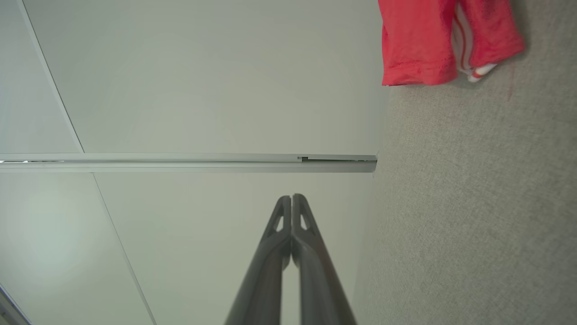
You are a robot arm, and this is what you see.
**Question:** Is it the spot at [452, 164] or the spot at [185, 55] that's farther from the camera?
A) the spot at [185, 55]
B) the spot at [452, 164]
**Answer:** A

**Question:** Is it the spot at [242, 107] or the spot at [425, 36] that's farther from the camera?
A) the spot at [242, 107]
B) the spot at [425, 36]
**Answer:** A

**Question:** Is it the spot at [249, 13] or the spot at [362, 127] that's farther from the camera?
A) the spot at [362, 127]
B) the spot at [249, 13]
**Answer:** A

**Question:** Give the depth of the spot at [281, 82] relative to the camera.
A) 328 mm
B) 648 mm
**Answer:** B

